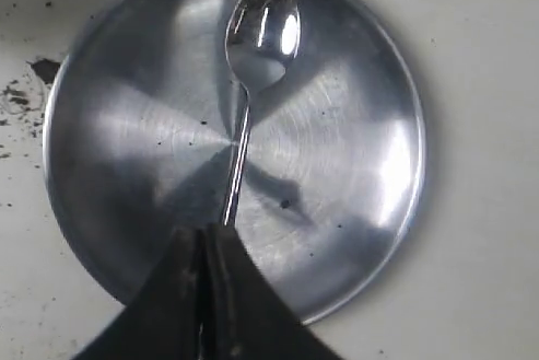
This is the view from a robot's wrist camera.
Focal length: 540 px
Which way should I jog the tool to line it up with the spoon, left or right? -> Right
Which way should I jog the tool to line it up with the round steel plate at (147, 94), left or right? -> Left
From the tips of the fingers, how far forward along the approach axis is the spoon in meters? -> About 0.181 meters
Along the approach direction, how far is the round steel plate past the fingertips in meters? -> About 0.181 meters
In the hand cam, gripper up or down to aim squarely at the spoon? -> Up
